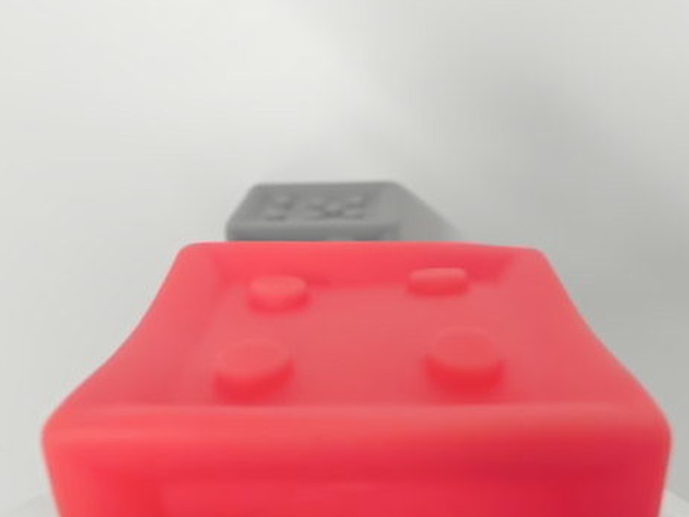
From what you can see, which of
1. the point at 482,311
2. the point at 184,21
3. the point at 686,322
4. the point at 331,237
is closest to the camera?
the point at 482,311

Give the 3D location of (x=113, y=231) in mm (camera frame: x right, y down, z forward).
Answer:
(-87, -10, 287)

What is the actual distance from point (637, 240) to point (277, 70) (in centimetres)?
14.8

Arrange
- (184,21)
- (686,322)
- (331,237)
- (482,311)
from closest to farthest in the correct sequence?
(482,311) < (331,237) < (184,21) < (686,322)

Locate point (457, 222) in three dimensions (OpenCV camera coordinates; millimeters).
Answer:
(42, -13, 280)

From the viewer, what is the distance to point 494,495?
68 mm

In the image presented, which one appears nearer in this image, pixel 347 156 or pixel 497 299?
pixel 497 299

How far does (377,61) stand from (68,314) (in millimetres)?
153

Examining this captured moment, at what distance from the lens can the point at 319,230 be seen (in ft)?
0.752

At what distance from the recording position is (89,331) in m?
0.300

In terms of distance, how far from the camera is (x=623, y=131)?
26.7 cm

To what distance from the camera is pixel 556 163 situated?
0.892ft

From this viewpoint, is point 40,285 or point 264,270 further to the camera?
point 40,285

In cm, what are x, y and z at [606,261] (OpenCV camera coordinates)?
(10.0, 0.1, 28.2)

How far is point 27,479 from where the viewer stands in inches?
12.65

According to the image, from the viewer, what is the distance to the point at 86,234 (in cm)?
28.8

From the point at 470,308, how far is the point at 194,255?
0.126 feet

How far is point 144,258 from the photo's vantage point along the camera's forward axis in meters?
0.290

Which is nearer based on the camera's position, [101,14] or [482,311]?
[482,311]

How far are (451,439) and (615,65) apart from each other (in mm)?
229

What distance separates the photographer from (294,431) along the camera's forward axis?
0.066 meters

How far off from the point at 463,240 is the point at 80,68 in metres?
0.151
